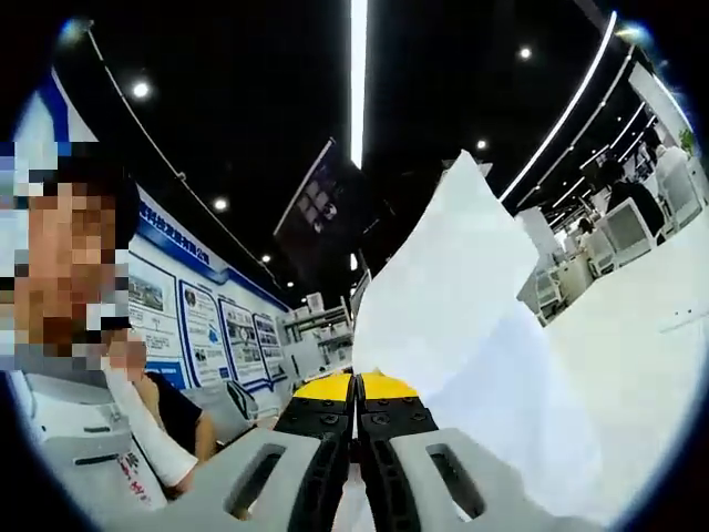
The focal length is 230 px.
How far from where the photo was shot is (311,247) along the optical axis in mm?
989

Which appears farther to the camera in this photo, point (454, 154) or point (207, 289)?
point (454, 154)

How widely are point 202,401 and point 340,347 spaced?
402.1cm

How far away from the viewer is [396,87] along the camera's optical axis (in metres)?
1.760

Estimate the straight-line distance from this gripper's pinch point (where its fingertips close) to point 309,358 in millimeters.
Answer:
4885

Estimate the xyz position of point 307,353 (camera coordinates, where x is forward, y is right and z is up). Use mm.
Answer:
(4612, -1000, -1761)

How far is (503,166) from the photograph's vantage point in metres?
3.263

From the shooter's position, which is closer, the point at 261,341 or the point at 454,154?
the point at 454,154

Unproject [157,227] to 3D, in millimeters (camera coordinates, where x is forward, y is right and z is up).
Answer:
(1544, -1807, 380)

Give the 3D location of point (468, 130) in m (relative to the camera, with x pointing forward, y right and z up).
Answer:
(2.444, 1.509, 1.856)

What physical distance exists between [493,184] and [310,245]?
4215mm

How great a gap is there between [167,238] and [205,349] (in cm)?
112.8

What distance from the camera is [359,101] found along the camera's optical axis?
5.048 ft

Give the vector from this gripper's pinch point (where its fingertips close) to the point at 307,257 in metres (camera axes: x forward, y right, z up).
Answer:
(0.899, -0.224, 0.107)

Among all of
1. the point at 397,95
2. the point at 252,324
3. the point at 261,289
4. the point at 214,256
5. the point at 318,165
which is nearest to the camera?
the point at 318,165

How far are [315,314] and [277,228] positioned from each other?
4.117m

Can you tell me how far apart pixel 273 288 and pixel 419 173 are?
381.1 centimetres

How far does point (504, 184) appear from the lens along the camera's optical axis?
373.5 centimetres

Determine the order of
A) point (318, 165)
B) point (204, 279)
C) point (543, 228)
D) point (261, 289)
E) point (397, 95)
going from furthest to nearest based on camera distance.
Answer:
point (543, 228) > point (261, 289) > point (204, 279) > point (397, 95) > point (318, 165)

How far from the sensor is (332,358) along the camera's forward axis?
5032 millimetres

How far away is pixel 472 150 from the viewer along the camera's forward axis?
281.6 centimetres

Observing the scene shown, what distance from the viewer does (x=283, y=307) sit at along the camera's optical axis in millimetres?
5322

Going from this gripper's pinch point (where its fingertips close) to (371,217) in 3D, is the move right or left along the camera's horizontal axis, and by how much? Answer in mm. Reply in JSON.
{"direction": "right", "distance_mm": 44}

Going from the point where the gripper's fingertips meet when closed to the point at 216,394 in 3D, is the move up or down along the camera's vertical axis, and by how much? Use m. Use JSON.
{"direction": "down", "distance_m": 0.990}

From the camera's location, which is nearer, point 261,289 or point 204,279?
point 204,279

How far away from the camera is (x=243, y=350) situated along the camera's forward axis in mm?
2638

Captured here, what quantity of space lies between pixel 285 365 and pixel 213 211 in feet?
9.597
